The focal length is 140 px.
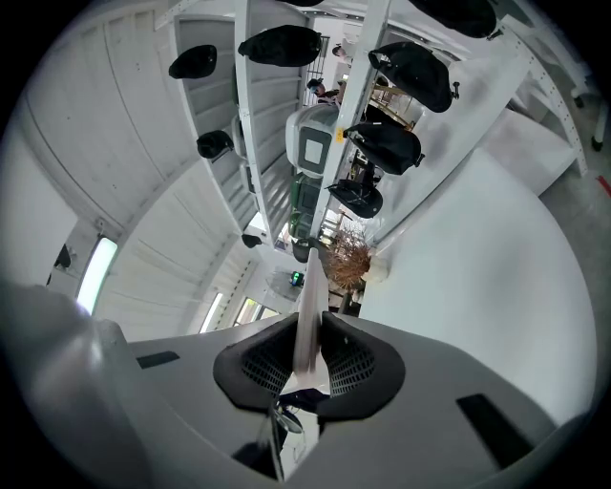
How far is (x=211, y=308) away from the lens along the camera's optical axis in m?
2.54

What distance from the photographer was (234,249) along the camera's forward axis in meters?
3.42

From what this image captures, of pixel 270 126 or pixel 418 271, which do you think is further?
pixel 270 126

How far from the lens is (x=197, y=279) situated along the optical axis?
2394mm

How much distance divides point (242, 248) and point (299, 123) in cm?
384.6

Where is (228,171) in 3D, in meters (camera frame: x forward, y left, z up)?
(1.057, 0.689, 0.608)

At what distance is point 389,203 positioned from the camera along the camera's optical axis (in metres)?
0.79

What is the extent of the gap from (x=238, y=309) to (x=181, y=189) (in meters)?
3.75

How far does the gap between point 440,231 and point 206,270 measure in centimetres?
347.8

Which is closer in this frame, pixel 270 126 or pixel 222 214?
pixel 270 126

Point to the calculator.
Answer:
(311, 286)

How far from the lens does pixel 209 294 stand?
2905 mm

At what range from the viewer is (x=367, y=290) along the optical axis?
61.2 centimetres

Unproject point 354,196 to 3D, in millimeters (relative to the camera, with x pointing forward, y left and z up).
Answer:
(586, -190, 200)

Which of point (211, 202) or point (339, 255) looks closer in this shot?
point (339, 255)

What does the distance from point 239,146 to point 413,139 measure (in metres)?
0.93

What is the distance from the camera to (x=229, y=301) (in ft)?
13.33

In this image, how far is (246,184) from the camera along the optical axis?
1.05 metres
